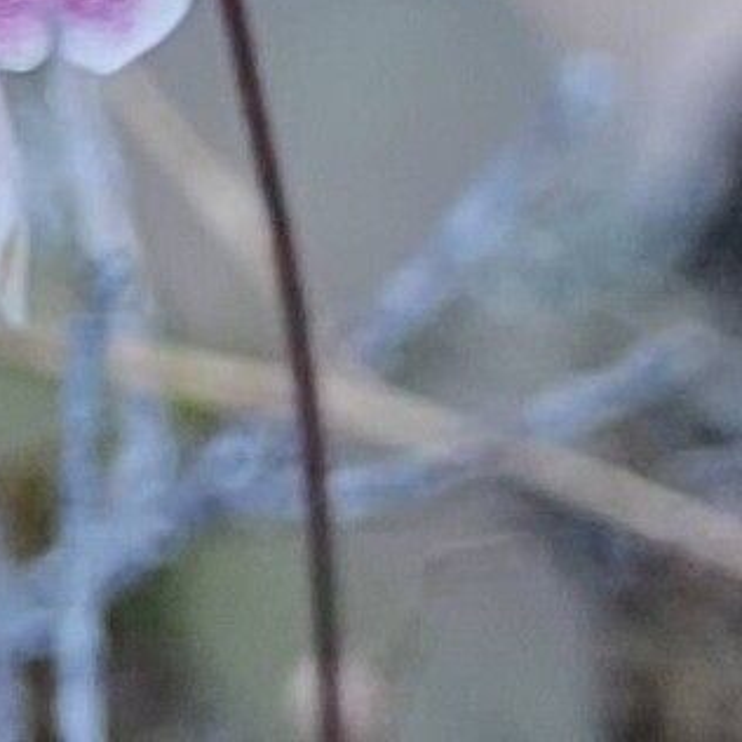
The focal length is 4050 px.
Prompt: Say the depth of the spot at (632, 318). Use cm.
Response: It's roughly 11.6cm from the lens.

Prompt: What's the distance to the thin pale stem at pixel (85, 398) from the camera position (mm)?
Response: Roughly 87mm.

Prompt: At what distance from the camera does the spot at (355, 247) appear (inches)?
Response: I'd estimate 4.9in.

